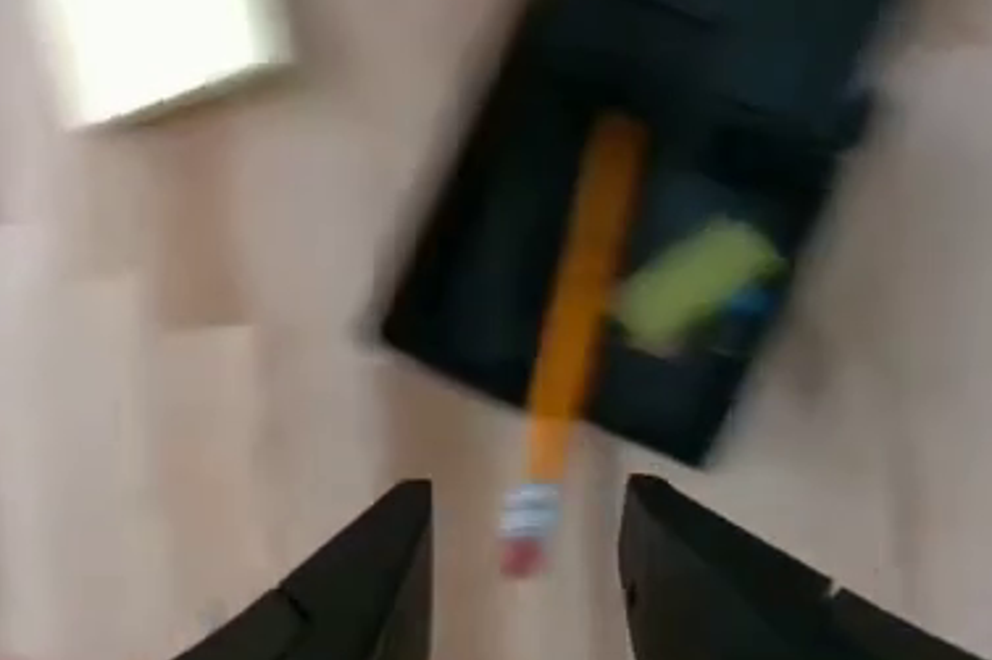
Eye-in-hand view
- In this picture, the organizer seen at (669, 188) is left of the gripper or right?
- Right, no doubt.
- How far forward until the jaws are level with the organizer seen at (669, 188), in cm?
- Still 19.6 cm.
